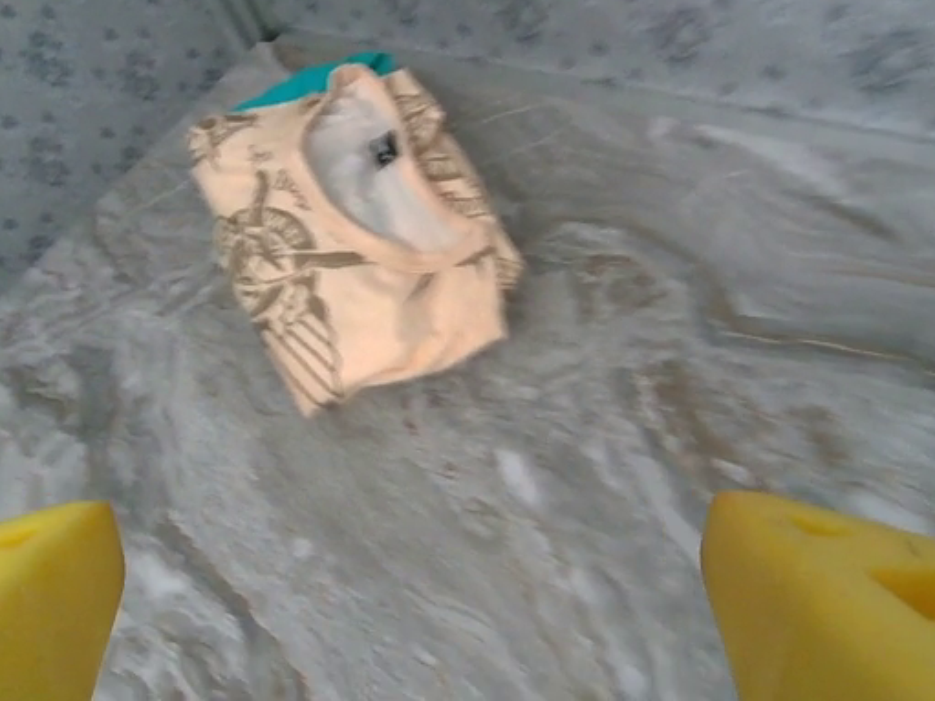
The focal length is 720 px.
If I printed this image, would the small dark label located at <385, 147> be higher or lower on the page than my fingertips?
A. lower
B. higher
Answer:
B. higher
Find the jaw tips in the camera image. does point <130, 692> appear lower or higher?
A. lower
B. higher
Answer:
A. lower
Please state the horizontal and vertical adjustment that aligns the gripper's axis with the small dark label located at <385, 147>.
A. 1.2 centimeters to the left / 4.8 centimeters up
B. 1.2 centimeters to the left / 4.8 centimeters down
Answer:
B. 1.2 centimeters to the left / 4.8 centimeters down
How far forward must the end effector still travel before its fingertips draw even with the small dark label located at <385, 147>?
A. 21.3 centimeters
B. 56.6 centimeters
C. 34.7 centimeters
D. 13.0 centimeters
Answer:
C. 34.7 centimeters
